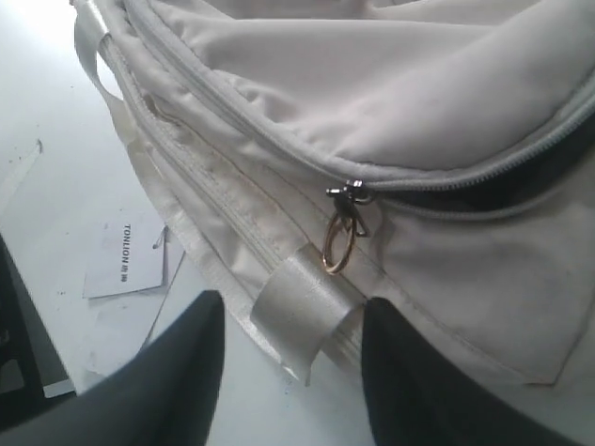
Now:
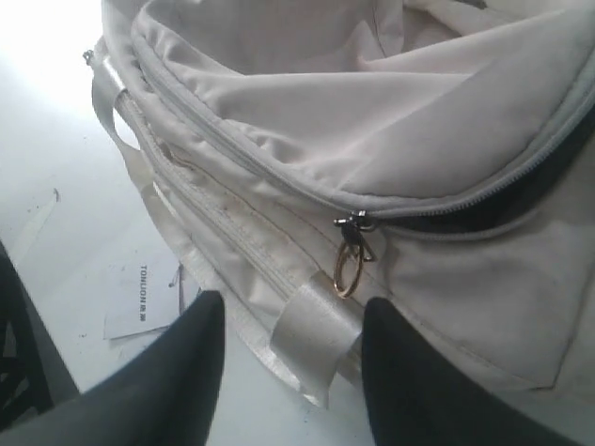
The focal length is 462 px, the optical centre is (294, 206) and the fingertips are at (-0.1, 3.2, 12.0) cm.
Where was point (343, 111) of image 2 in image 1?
[345, 67]
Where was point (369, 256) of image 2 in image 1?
[363, 231]
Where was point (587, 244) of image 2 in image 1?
out of view
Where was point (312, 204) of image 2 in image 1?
[304, 170]
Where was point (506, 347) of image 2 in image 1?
[505, 340]
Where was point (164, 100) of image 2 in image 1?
[148, 46]
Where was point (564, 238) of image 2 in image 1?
[583, 224]
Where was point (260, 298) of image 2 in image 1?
[244, 267]
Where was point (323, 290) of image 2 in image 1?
[311, 265]
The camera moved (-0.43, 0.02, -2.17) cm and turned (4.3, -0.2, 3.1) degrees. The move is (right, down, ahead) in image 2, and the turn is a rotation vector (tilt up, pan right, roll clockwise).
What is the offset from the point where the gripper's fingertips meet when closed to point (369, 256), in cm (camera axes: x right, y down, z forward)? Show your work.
In image 1: (363, 231)
Lens distortion: small
Corrected for the turn = (363, 231) rotated by (-4.3, 0.2, -3.1) degrees = (367, 262)
Disparity in y = 262 - 256 = 6 px, too small to triangulate
Depth ≈ 21.9 cm
Right of the camera = (x - centre x) * depth / focal length = (369 - 294) * 21.9 / 462 = 3.6 cm
Down from the camera = (y - centre y) * depth / focal length = (256 - 206) * 21.9 / 462 = 2.4 cm
Offset = (right, down, depth) - fingertips = (3.6, 2.4, 21.9) - (-0.1, 3.2, 12.0) = (3.7, -0.8, 9.9) cm
Between the fingers? no
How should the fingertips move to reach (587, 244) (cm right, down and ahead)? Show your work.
In image 1: out of view, so can't triangulate
Depth ≈ 18.1 cm
Right of the camera ≈ 11.3 cm
Down from the camera ≈ 1.5 cm
Offset = (right, down, depth) - fingertips = (11.3, 1.5, 18.1) - (-0.1, 3.2, 12.0) = (11.4, -1.7, 6.1) cm
Between the fingers? no
